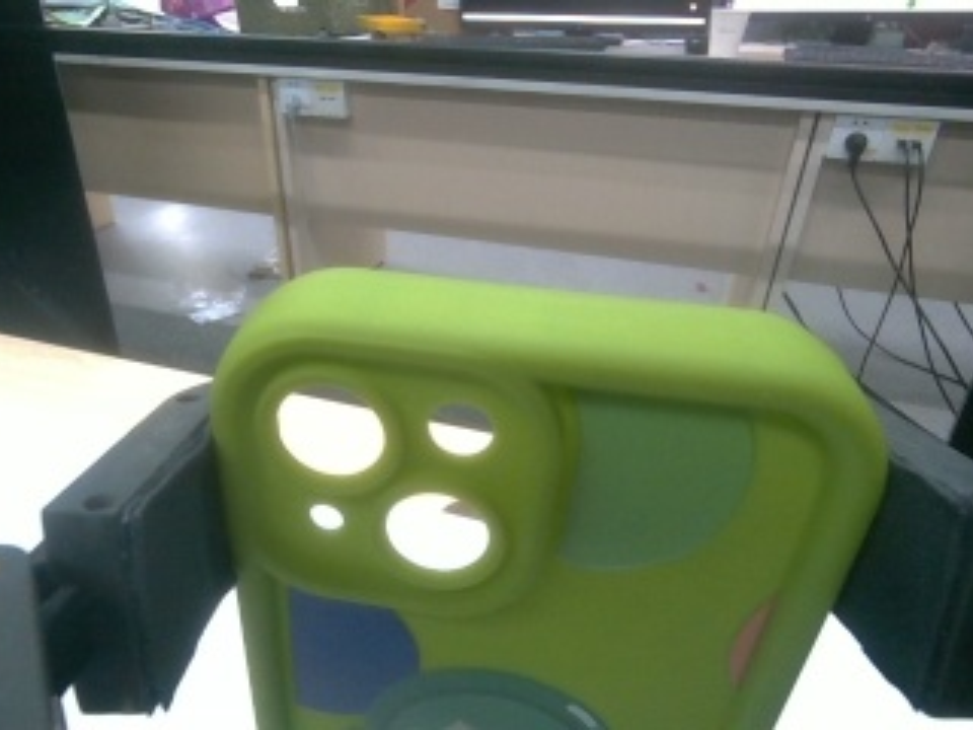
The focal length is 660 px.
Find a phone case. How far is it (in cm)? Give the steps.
Location: (551, 524)
Endpoints: (226, 500), (877, 500)
Size in pixels = 877 - 226 = 651 px
Actual size ≈ 7.7 cm
Depth = focal length * actual size / size in pixels = 660 * 7.7 / 651 = 7.8 cm
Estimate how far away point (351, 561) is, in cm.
8.4
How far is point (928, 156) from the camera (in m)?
1.245
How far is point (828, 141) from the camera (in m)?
1.280
